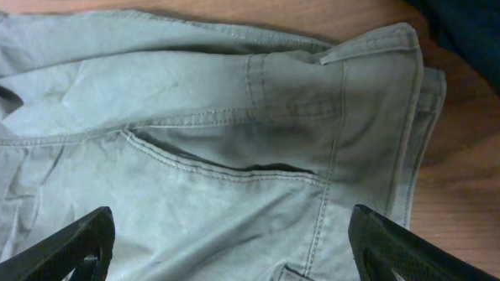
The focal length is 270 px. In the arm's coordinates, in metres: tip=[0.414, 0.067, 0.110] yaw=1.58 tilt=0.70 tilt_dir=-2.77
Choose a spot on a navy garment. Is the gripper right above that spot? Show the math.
Navy garment: pixel (459, 2)
Spot straight below the gripper: (276, 206)
Gap right in the picture: about 0.119 m
Gap up in the picture: about 0.124 m
Picture right, in the arm's axes = (cos(yaw), sin(yaw)) = (cos(1.58), sin(1.58)) = (-0.009, 1.000)
Picture up, in the arm's axes = (-sin(yaw), cos(yaw)) = (-1.000, -0.009)
Move = gap right * picture right + gap up * picture up = 0.119 * (-0.009, 1.000) + 0.124 * (-1.000, -0.009) = (-0.125, 0.118) m
Goal = tip + move = (0.414, 0.067) + (-0.125, 0.118) = (0.289, 0.185) m
Distance to move = sqrt((-0.125)^2 + 0.118^2) = 0.172 m
Lined up (within 0.02 m)? 0.172 >= 0.02, so no
